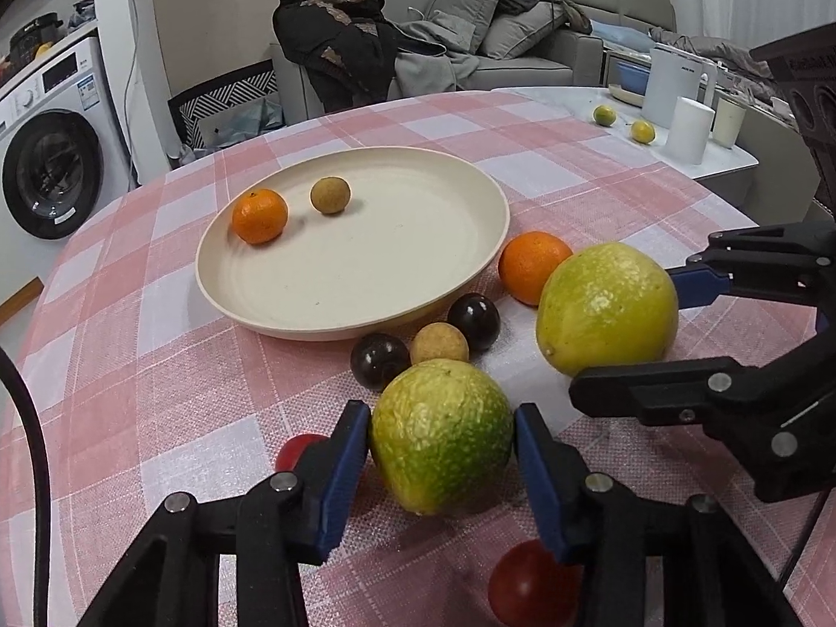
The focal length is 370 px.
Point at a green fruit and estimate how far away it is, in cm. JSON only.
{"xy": [442, 419], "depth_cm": 10.3}
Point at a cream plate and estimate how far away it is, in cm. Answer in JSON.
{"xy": [422, 225], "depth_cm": 23.9}
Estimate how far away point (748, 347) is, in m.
0.170
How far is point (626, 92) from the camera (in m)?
0.843
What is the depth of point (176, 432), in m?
0.139
